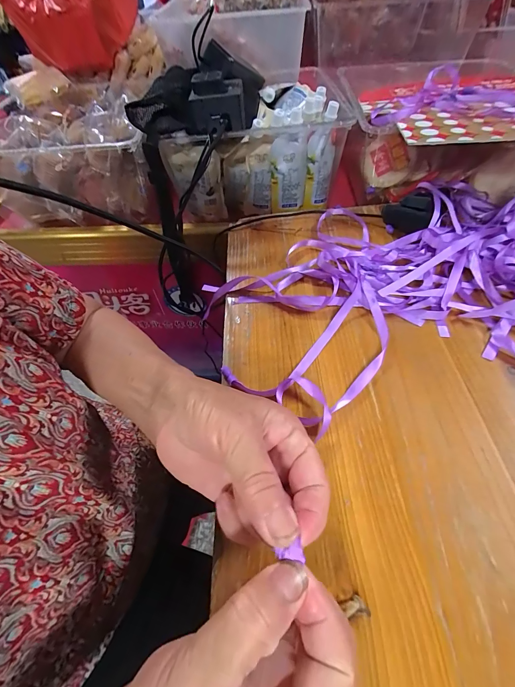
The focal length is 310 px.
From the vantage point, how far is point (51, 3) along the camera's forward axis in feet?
1.721

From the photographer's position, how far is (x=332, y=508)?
238mm

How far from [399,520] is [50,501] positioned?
0.867 ft

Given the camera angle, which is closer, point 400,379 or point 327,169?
point 400,379

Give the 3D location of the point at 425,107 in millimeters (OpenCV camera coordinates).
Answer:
(237, -333, 430)

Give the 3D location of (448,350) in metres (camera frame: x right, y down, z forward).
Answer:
(0.188, 0.006, 0.304)

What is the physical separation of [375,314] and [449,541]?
8.11 inches

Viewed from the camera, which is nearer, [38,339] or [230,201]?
[38,339]

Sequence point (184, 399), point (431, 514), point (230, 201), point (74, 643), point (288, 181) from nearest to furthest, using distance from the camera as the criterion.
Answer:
point (184, 399), point (431, 514), point (74, 643), point (288, 181), point (230, 201)

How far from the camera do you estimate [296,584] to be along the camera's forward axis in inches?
5.53

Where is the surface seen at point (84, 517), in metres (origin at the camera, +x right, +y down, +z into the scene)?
(-0.150, 0.152, 0.282)

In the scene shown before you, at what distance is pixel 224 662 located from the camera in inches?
4.71

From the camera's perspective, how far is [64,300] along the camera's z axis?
0.939 feet

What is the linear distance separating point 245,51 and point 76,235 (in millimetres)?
474

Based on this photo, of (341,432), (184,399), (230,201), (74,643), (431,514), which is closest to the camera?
(184,399)

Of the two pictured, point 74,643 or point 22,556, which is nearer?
point 22,556

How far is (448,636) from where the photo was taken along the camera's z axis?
189 millimetres

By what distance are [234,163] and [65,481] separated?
464mm

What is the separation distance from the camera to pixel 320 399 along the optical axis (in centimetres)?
28.0

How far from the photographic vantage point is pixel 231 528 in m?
0.190

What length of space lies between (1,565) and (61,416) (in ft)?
0.327

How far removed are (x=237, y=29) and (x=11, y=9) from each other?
401mm

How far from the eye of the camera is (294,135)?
1.477ft
